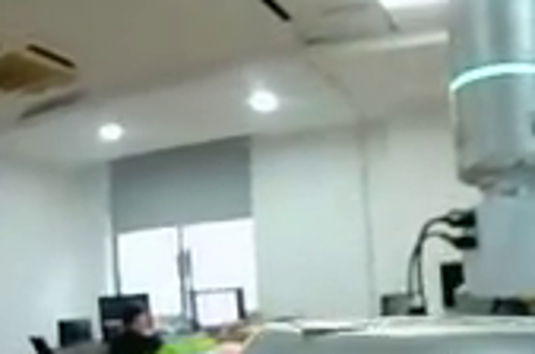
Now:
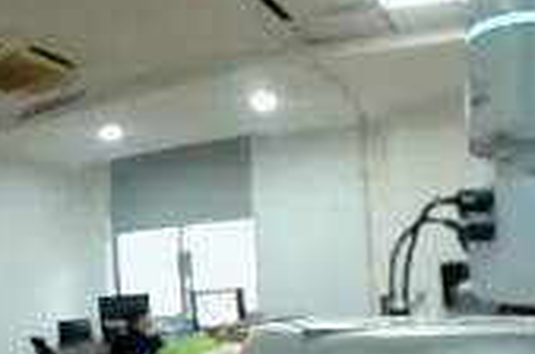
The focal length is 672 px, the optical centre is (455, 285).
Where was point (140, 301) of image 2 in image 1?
[139, 301]
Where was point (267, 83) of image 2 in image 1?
[266, 83]
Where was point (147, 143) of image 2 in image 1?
[147, 143]
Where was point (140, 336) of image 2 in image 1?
[139, 336]
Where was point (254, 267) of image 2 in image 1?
[254, 266]
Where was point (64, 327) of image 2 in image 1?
[64, 326]
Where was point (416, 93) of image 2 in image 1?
[415, 93]
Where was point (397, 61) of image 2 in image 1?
[396, 61]
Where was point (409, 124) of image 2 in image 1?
[408, 124]
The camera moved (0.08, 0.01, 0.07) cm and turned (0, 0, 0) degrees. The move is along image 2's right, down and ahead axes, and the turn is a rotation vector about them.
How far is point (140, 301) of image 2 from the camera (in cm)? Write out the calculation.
Match in image 1: (139, 301)
Lens distortion: too large to triangulate
Depth ≈ 524.5 cm
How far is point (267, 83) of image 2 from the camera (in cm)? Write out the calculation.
Match in image 1: (266, 83)
Lens distortion: too large to triangulate
Depth ≈ 431.0 cm
